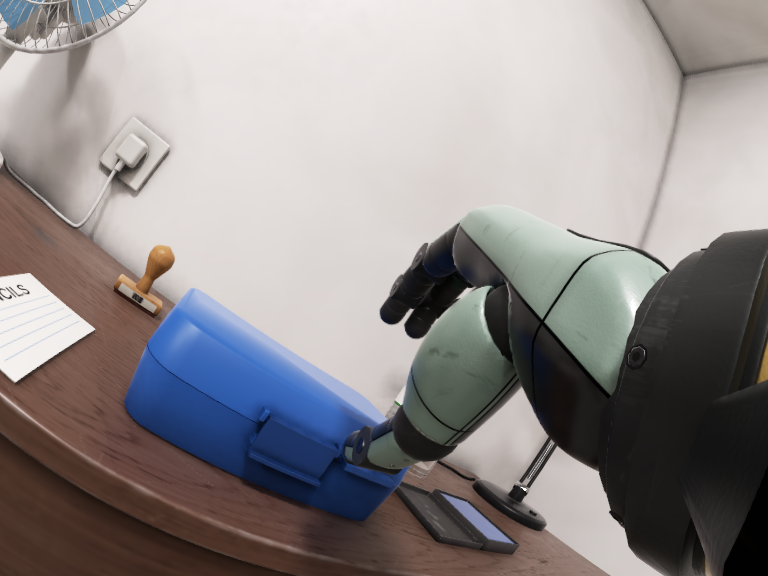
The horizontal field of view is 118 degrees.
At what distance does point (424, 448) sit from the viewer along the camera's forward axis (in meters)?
0.103

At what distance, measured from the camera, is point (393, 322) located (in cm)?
20.4

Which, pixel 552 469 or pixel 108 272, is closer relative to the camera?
pixel 108 272

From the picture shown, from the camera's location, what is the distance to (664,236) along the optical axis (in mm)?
933

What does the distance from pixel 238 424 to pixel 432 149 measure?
0.585m

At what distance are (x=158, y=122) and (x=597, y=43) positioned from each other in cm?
118.6

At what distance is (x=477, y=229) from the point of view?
0.383 ft

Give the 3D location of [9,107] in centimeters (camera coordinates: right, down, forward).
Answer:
(-60.1, -29.0, 32.4)

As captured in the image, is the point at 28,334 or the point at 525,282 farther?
the point at 28,334

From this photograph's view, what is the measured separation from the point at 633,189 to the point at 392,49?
85.9 centimetres

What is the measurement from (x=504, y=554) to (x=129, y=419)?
0.395 metres

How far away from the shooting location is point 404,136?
61.8 centimetres

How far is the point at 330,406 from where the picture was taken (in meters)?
0.224

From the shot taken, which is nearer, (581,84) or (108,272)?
(108,272)

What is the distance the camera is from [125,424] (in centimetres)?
16.4

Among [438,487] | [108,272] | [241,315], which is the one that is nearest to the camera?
[108,272]

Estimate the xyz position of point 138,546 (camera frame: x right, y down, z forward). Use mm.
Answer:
(-136, 143, 138)

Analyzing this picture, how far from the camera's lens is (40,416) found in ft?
0.364

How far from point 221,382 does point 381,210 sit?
1.555 feet

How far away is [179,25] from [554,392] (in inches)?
26.78

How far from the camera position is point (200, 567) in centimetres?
15.4

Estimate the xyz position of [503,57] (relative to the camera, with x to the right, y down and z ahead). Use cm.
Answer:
(26.8, -51.6, 69.1)

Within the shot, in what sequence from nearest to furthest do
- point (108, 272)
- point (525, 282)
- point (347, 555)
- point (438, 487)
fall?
1. point (525, 282)
2. point (347, 555)
3. point (108, 272)
4. point (438, 487)
